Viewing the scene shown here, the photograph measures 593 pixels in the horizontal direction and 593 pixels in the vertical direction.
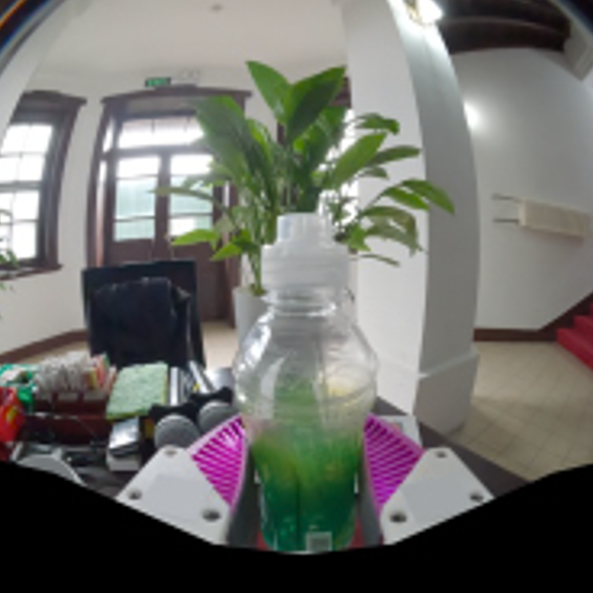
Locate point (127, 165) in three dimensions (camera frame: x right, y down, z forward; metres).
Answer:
(-2.189, -1.675, 2.837)

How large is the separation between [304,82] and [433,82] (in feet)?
3.703

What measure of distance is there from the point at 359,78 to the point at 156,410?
156.7cm

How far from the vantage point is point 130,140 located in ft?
9.009

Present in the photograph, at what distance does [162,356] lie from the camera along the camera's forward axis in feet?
2.471

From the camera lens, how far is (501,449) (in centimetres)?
88.1

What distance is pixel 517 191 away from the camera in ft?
6.830

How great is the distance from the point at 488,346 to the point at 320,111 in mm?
2777

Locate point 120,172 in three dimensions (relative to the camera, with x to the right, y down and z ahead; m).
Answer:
(-2.269, -1.591, 2.822)

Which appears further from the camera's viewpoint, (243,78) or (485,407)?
(243,78)

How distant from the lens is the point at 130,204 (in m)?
2.979

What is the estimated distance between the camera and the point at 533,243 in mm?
2056

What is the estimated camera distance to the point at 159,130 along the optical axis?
2875 mm

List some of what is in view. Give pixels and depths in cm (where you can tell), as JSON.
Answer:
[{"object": "white pillar", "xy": [394, 124], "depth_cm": 45.1}, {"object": "table", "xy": [468, 465]}, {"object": "dark screen", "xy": [136, 314], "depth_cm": 74.7}, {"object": "tall potted green plant", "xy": [304, 159], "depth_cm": 44.4}, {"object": "clear plastic bottle", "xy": [304, 391]}]

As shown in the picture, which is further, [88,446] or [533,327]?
[533,327]

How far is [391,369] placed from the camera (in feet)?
3.510

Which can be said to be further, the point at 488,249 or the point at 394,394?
the point at 488,249

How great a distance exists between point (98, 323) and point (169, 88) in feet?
10.863
